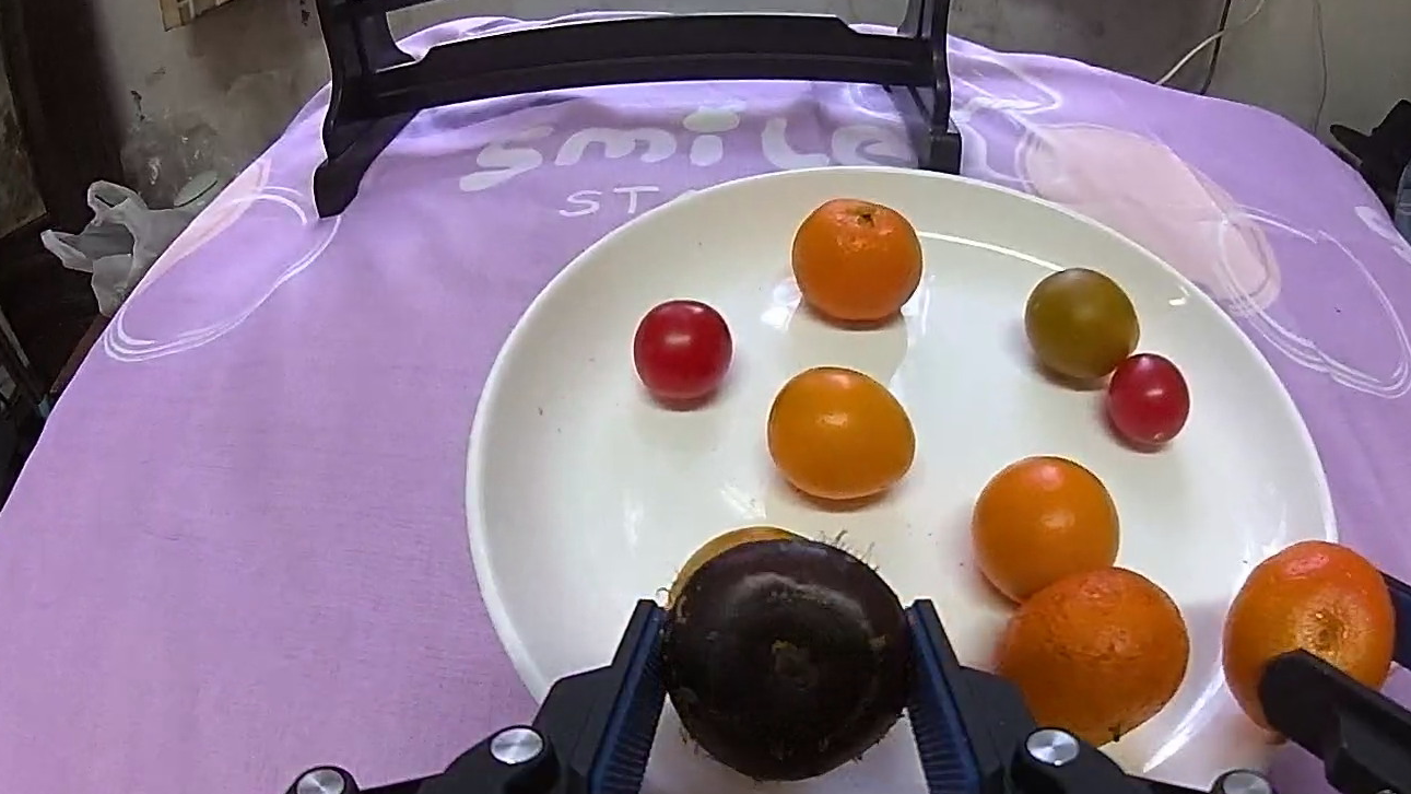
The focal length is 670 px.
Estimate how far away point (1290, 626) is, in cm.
10.5
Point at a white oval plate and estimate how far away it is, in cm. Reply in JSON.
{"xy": [594, 487], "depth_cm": 18.6}
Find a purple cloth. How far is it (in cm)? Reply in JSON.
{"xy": [223, 591], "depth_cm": 15.6}
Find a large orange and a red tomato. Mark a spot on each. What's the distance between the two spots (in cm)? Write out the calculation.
Large orange: pixel (1043, 516), depth ≈ 14.9 cm
Red tomato: pixel (679, 343), depth ≈ 19.3 cm
Offset in the image plane ≈ 10.3 cm
Depth offset = 19.3 - 14.9 = 4.4 cm
Distance = √(offset in the image plane² + depth offset²) = √(10.3² + 4.4²) = 11.2 cm
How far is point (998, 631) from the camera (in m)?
0.165
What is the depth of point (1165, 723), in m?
0.143
